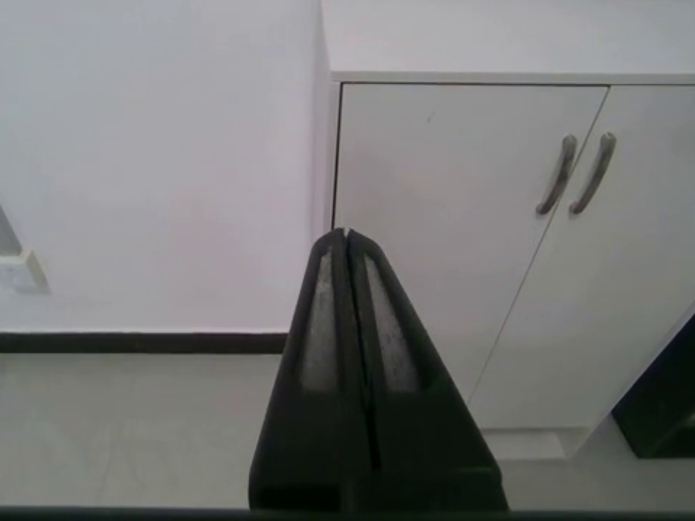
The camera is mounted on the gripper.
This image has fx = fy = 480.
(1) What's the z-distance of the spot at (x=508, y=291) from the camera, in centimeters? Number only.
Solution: 63.7
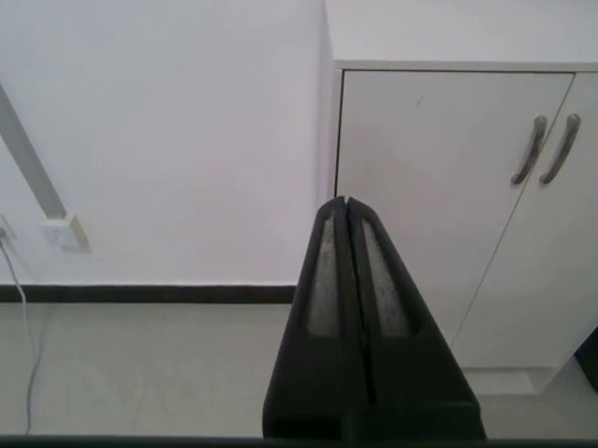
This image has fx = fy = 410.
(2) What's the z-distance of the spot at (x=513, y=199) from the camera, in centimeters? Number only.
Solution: 53.6
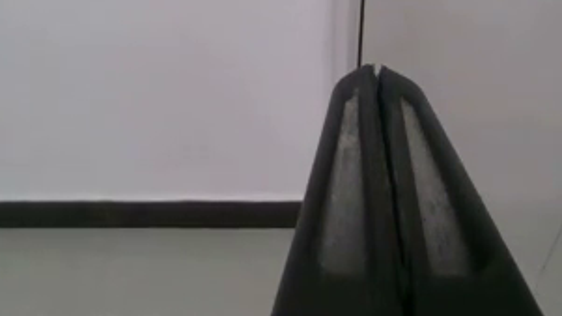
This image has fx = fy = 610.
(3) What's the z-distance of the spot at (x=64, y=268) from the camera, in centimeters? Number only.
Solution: 113.5
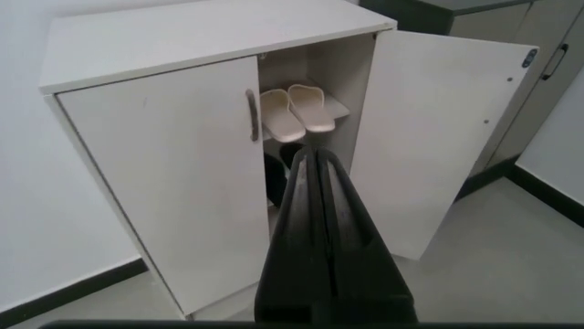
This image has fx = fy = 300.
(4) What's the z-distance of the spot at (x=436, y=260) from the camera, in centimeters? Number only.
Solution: 106.1
